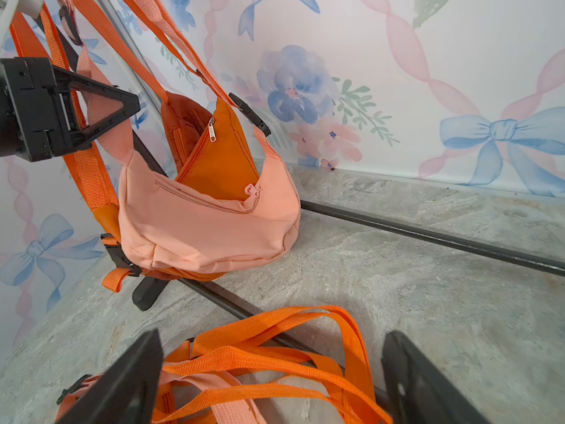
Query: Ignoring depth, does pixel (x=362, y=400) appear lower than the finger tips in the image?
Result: yes
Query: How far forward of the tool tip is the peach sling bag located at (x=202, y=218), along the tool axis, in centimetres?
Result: 27.2 centimetres
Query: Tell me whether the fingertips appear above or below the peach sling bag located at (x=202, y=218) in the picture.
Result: below
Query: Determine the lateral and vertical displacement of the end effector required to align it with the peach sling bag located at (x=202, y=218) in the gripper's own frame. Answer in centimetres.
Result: 10.4 centimetres to the left / 13.3 centimetres down
